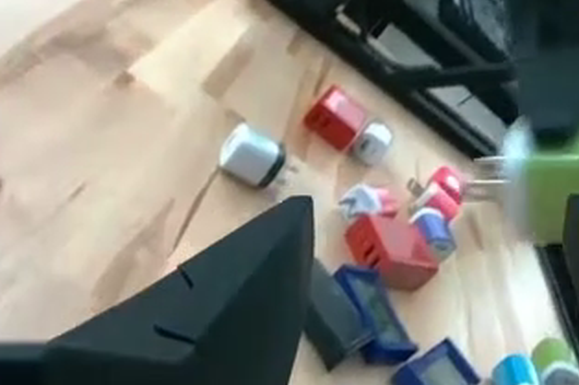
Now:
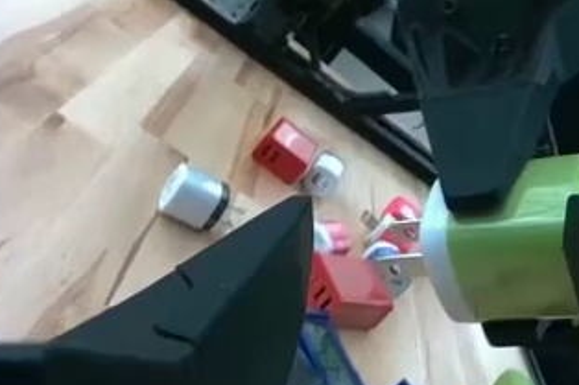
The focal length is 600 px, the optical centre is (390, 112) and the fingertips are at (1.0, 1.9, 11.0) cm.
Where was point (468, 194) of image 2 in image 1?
[554, 127]
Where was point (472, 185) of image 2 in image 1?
[556, 121]
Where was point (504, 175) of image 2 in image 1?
out of view
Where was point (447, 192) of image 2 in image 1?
[535, 124]
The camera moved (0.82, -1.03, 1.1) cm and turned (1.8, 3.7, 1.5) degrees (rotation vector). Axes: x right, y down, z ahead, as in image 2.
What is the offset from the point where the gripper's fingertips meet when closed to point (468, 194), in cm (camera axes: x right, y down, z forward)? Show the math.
Match in image 1: (554, 127)
Lens distortion: small
With the camera's turn undone = (554, 127) rotated by (-1.8, -3.7, -1.5) degrees = (514, 142)
Parallax in y = 142 − 194 = -52 px
Pixels from centre = 142 − 112 = 30 px
Depth = (focal length × move down − pixels from centre × move ahead) / parallax = (600 × (-1.03) − 30 × 1.1) / (-52) = (-618 − 33) / (-52) = -651 / (-52) = 12.5 cm
Right of the camera = (x − centre x) × depth / focal length = (468 − 390) × 12.5 / 600 = 1.6 cm
Down from the camera = (y − centre y) × depth / focal length = (194 − 112) × 12.5 / 600 = 1.7 cm
Offset = (right, down, depth) − fingertips = (1.6, 1.7, 12.5) − (1.0, 1.9, 11.0) = (0.6, -0.2, 1.5) cm
Between the fingers? no
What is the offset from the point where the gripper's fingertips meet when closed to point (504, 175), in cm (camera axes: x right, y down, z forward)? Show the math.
Match in image 1: out of view, so can't triangulate
Depth ≈ 11.9 cm
Right of the camera = (x − centre x) × depth / focal length = (504 − 390) × 11.9 / 600 = 2.3 cm
Down from the camera = (y − centre y) × depth / focal length = (175 − 112) × 11.9 / 600 = 1.2 cm
Offset = (right, down, depth) − fingertips = (2.3, 1.2, 11.9) − (1.0, 1.9, 11.0) = (1.3, -0.7, 0.9) cm
Between the fingers? maybe
